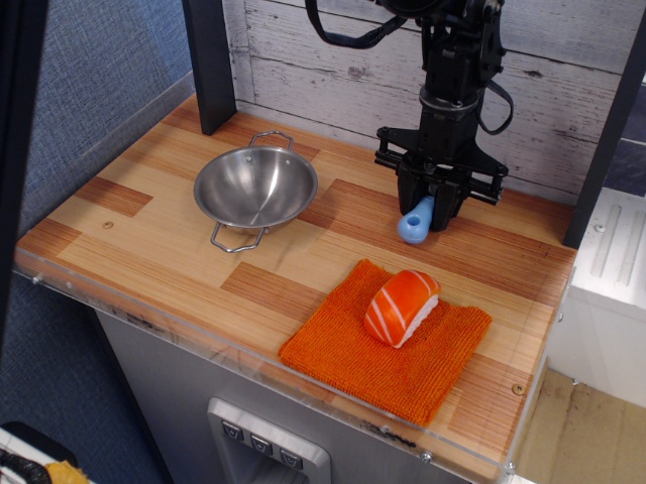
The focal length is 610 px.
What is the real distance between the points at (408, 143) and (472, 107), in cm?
6.1
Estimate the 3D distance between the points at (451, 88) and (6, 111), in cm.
31.3
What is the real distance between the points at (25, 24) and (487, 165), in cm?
34.9
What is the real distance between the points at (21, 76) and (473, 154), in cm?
35.3
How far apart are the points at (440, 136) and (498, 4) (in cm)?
9.5
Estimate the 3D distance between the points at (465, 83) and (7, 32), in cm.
31.3
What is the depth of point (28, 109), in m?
0.15
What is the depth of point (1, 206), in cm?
15.6
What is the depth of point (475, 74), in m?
0.40
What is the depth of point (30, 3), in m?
0.14
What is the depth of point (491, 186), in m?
0.44
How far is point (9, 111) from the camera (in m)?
0.15
